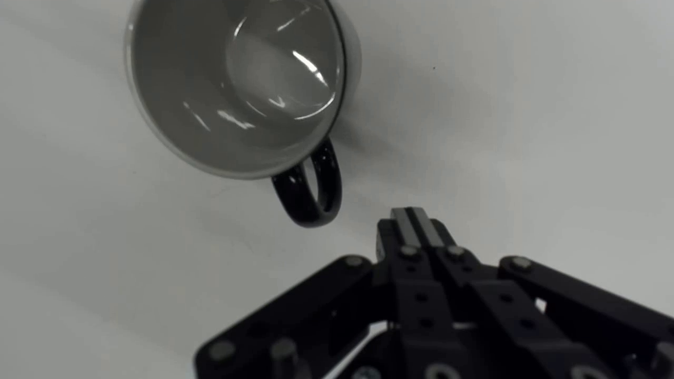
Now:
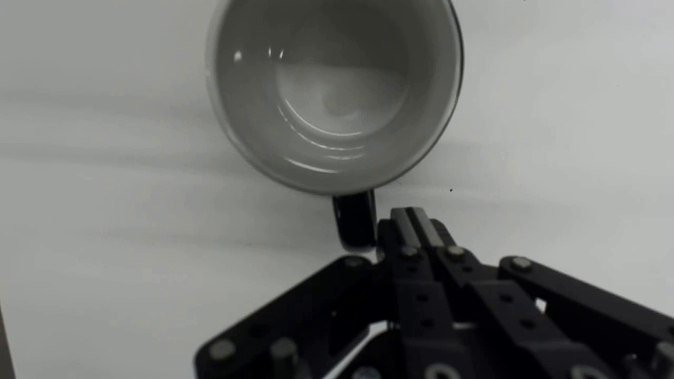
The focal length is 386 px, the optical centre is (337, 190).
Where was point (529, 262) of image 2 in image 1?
on the gripper
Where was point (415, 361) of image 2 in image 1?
on the gripper
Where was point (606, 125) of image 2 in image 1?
[461, 199]
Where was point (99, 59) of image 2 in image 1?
out of view
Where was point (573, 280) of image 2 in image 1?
on the gripper
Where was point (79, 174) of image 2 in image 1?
out of view
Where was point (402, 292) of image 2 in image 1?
on the gripper
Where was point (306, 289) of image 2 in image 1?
on the gripper
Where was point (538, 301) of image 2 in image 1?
on the gripper
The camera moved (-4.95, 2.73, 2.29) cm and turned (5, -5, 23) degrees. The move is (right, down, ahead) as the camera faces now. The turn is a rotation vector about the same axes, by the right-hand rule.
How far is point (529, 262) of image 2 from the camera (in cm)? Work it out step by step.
Same point in image 1: it moves with the camera, so can't triangulate
Depth by eye ≈ 12.3 cm
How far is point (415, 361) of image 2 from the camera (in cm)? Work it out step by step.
Same point in image 1: it moves with the camera, so can't triangulate
Depth by eye ≈ 7.7 cm
